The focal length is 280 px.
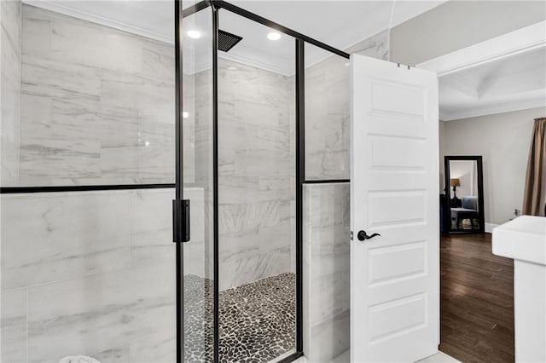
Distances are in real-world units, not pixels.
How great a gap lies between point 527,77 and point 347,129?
11.5 feet

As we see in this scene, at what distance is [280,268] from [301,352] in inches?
42.8

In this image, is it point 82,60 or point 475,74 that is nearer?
point 82,60

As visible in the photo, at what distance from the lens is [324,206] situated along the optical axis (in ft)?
6.24

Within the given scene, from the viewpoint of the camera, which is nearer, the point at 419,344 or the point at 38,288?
the point at 38,288

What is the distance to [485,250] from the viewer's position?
4.50m

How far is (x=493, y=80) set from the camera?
421cm

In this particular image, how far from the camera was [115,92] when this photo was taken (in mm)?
1038

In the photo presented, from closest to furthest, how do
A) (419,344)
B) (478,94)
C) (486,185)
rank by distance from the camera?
(419,344), (478,94), (486,185)

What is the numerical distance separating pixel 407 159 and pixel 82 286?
1.89m

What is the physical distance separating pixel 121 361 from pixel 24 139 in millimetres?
1174

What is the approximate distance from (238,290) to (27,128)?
2.37 m

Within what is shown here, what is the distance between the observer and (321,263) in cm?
189

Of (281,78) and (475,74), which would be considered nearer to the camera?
(281,78)

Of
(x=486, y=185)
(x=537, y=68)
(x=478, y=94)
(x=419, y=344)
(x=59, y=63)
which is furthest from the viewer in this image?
(x=486, y=185)

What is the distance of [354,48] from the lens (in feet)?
8.27

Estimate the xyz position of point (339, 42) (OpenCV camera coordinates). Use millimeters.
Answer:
(612, -1275, 2584)

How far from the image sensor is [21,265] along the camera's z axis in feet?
3.18

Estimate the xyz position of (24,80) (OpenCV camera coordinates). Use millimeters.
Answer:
(-605, -246, 687)

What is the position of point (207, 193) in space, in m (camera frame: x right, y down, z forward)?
(-0.27, 0.05, 1.17)

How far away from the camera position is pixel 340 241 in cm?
201

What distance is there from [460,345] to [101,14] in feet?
9.22

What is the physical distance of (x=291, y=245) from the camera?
9.39ft
